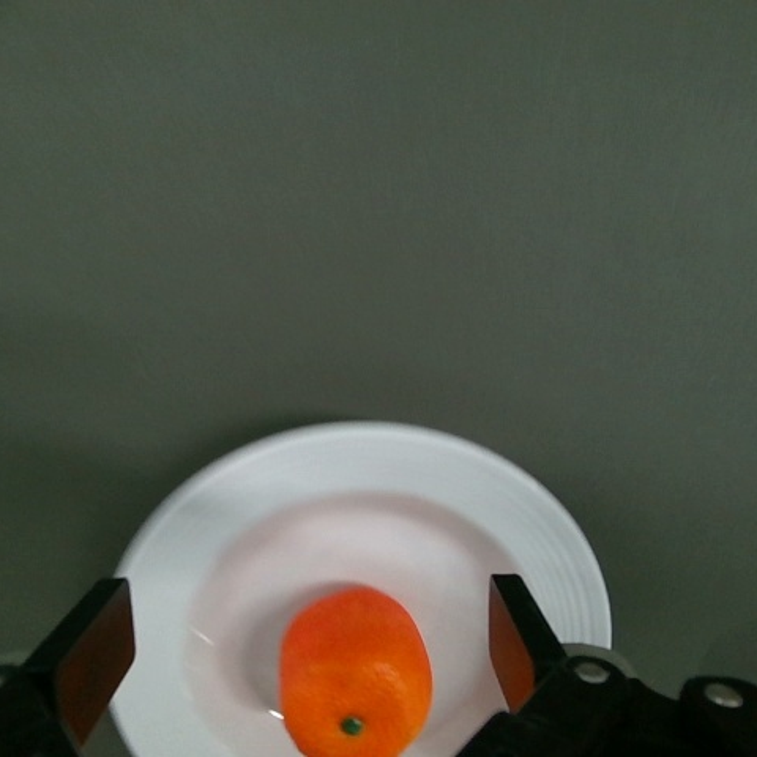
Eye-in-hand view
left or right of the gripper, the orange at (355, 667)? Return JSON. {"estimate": "right"}
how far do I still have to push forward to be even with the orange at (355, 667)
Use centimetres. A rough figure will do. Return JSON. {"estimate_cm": 7}
